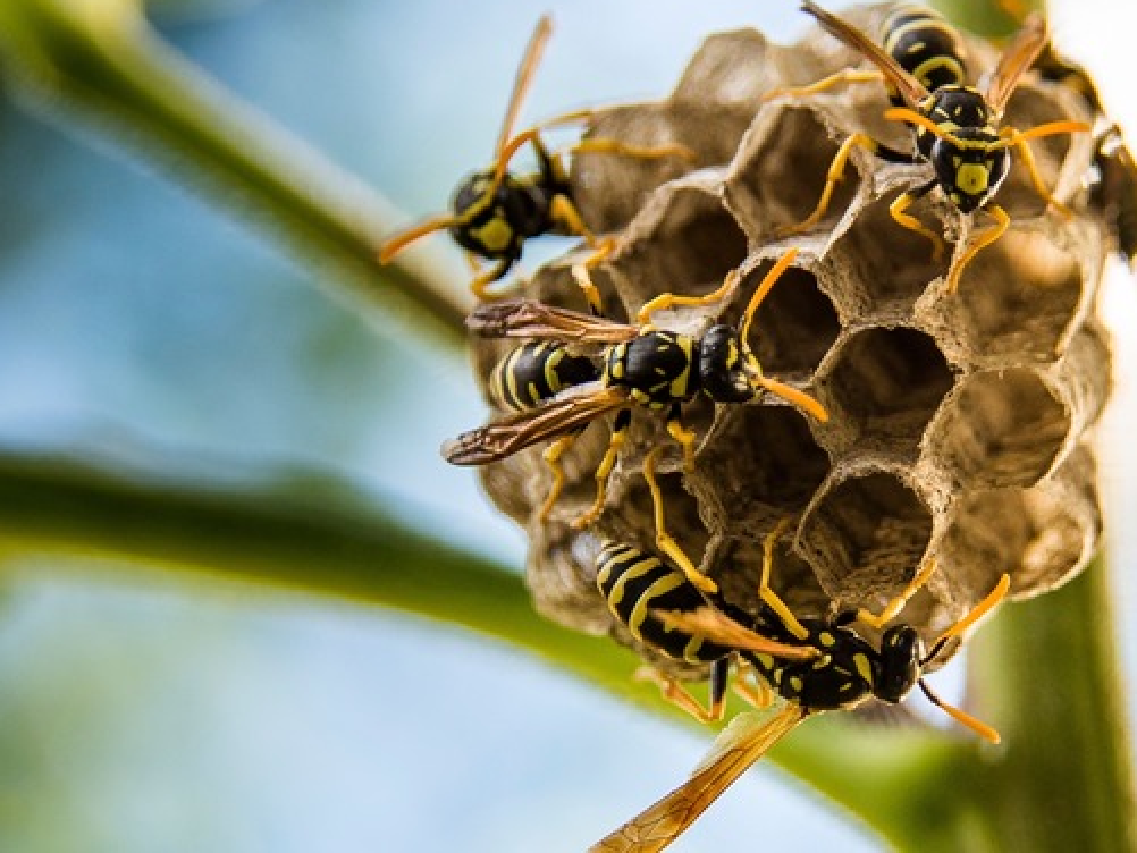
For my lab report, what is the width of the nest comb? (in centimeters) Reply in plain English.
My estimate is 2.9 cm.
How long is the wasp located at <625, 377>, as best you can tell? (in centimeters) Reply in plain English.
Around 1.4 cm, longest side.
